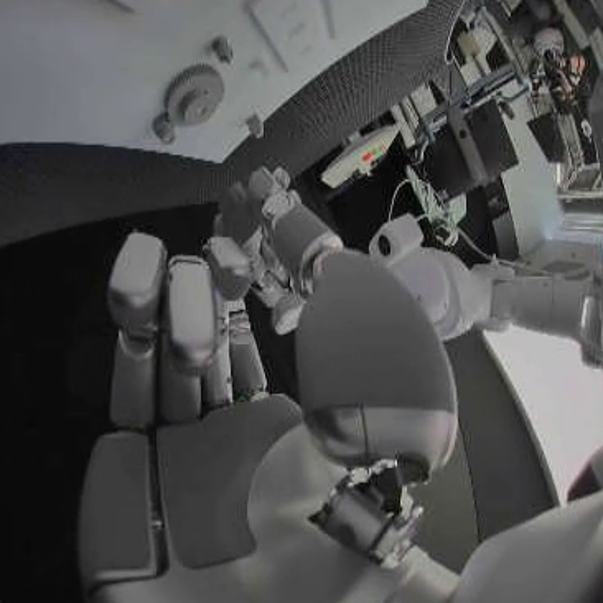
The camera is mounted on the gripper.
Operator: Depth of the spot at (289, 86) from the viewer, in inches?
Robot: 9.3in
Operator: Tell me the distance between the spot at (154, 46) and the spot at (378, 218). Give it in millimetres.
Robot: 2744mm
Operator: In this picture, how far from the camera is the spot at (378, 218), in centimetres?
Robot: 254.5cm
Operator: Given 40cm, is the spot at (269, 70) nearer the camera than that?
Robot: Yes
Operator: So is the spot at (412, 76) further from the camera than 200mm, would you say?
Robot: Yes
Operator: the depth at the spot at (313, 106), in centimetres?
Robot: 32.5cm
